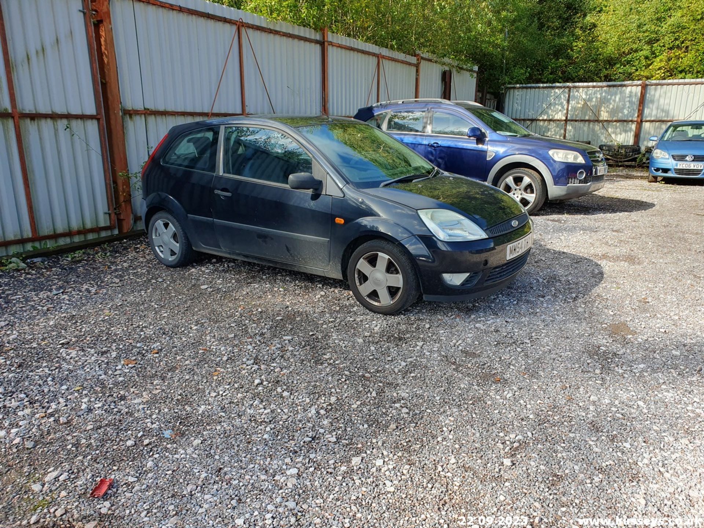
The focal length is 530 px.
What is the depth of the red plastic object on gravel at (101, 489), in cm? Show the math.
Edges: (109, 478), (95, 497)
Physical size ≈ 11.3 cm
Size in pixels = √((109 - 95)² + (497 - 478)²) = 24 px
Distance from the camera = focal length · physical size / size in pixels = 530 · 11.3 / 24 = 249.5 cm
